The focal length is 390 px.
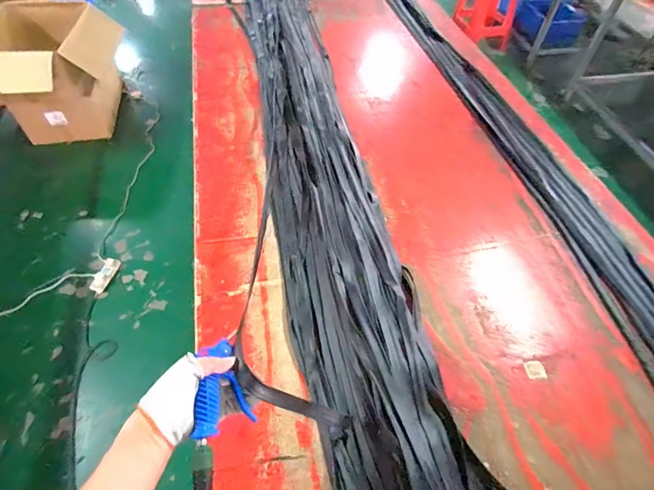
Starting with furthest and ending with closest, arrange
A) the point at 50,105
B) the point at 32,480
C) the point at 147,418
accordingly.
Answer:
the point at 50,105
the point at 32,480
the point at 147,418

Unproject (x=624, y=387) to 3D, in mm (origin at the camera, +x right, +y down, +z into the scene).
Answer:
(618, 296, 806)

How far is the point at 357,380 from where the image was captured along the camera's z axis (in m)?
0.76

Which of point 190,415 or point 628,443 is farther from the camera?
point 628,443

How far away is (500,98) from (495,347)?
108.5cm

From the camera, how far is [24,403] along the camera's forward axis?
1465 mm

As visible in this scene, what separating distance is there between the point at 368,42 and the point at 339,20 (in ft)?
0.79

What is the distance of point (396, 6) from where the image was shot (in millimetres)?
1956

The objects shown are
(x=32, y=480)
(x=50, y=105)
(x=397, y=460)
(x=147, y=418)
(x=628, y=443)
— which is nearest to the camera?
(x=147, y=418)

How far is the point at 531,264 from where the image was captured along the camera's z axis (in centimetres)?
103.7

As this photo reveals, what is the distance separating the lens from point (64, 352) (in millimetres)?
1597

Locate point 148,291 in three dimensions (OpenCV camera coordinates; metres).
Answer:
(-0.816, 0.215, 1.755)

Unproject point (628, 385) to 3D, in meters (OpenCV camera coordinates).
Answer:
(0.632, 0.295, 0.816)

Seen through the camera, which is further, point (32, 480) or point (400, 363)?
point (32, 480)

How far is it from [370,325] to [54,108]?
7.600 feet

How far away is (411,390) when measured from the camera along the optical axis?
74.0cm

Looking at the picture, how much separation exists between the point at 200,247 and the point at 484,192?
843mm

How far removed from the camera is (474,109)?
1444mm

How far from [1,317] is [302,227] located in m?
1.57

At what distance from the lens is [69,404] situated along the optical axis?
1459 mm

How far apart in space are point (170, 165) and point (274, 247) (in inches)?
54.48

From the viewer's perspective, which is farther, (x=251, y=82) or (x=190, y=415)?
(x=251, y=82)

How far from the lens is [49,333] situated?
1648mm
